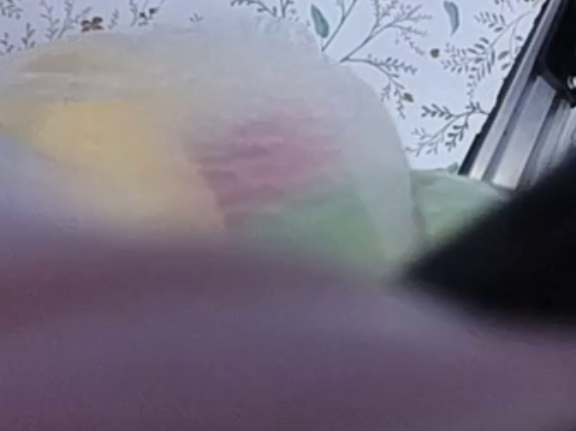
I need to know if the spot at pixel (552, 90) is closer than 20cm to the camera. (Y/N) N
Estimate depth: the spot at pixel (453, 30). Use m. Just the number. 0.402
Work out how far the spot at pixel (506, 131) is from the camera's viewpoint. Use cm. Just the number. 40.7
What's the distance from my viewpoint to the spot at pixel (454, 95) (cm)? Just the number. 39.4
